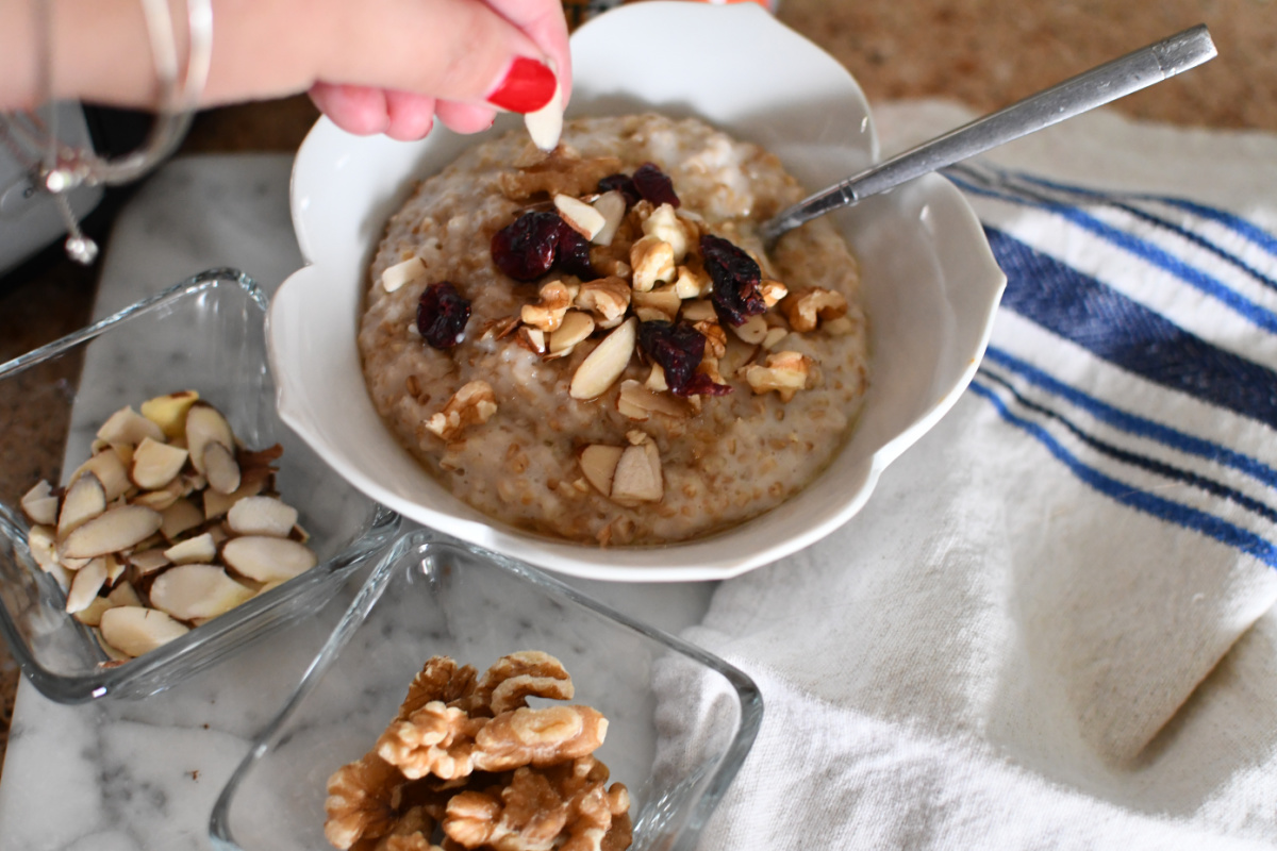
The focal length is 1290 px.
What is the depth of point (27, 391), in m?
0.318
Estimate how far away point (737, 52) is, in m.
0.344
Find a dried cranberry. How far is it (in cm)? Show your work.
Location: (732, 281)
Endpoints: (710, 234), (747, 318)
Size in the image = sqrt((747 - 710)**2 + (318 - 234)**2) = 92 px
Actual size ~ 2.0 cm
Depth = focal length * actual size / size in the image = 1290 * 2.0 / 92 = 28.0 cm
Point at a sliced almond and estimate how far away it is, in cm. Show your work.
Location: (197, 590)
Endpoints: (151, 590), (253, 593)
Size in the image = sqrt((253 - 151)**2 + (593 - 590)**2) = 102 px
Actual size ~ 2.3 cm
Depth = focal length * actual size / size in the image = 1290 * 2.3 / 102 = 29.1 cm
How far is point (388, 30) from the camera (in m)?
0.224
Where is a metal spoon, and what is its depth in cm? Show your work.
Location: (1008, 123)
Endpoints: (759, 231), (1207, 39)
Size in the image = sqrt((1207 - 759)**2 + (231 - 39)**2) = 487 px
Actual size ~ 11.0 cm
Depth = focal length * actual size / size in the image = 1290 * 11.0 / 487 = 29.1 cm
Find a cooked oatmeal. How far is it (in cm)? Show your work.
Location: (615, 333)
Endpoints: (366, 306), (864, 360)
Size in the image = sqrt((864 - 366)**2 + (360 - 306)**2) = 501 px
Actual size ~ 11.2 cm
Depth = focal length * actual size / size in the image = 1290 * 11.2 / 501 = 28.8 cm
